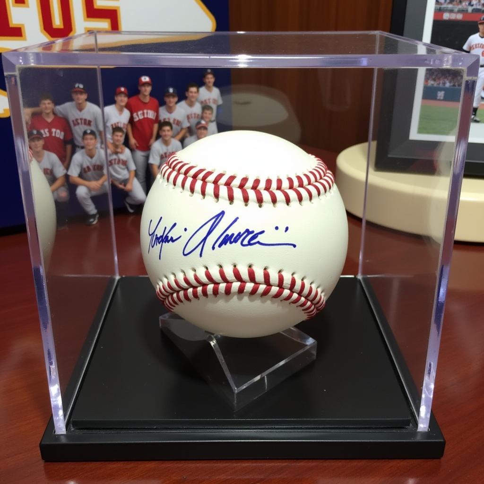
> Has the baseball seen at column 243, row 234 got more than 20 centimetres of space between it and the camera?
Yes.
> Compare the depth of the surface at column 371, row 288 and the surface at column 186, row 386. Which is farther?
The surface at column 371, row 288.
> whats closer to the camera the surface at column 307, row 404 or the surface at column 32, row 347
The surface at column 307, row 404.
> Estimate depth: the black display base seen at column 272, row 425. No need to be exact. Say it as you would aloud.
Twenty-seven centimetres.
